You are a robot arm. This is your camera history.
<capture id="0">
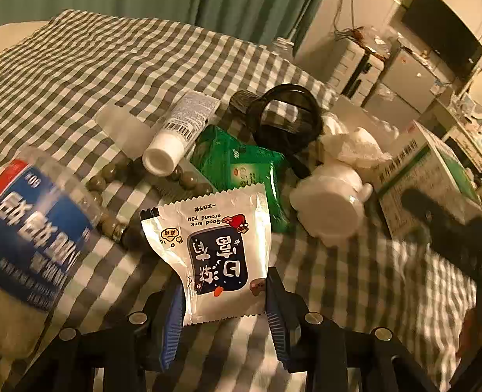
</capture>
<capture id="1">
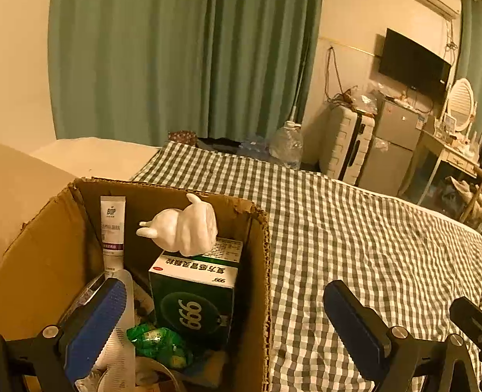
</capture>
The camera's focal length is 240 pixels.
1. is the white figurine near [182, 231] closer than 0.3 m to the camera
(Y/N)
Y
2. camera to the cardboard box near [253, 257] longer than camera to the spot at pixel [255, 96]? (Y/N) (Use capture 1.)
N
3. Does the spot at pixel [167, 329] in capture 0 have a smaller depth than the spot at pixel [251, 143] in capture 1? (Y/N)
Y
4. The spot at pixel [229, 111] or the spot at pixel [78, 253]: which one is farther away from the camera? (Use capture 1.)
The spot at pixel [229, 111]
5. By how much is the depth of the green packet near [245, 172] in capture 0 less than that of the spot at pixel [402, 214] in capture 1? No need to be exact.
0.33 m
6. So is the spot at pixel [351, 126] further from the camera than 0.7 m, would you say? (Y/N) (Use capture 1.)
Y
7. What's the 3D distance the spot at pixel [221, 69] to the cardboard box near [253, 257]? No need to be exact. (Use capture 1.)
About 1.99 m
